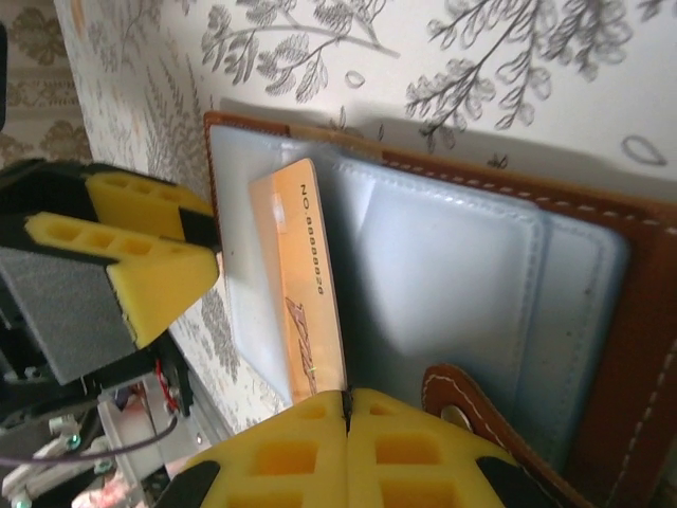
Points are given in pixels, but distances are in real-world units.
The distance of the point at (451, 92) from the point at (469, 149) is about 1 cm.
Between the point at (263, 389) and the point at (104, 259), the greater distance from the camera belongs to the point at (263, 389).
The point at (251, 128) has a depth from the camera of 14 cm.
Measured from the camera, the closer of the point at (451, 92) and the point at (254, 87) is the point at (451, 92).
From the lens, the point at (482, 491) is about 5 cm away.
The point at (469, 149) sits 7 cm from the camera.
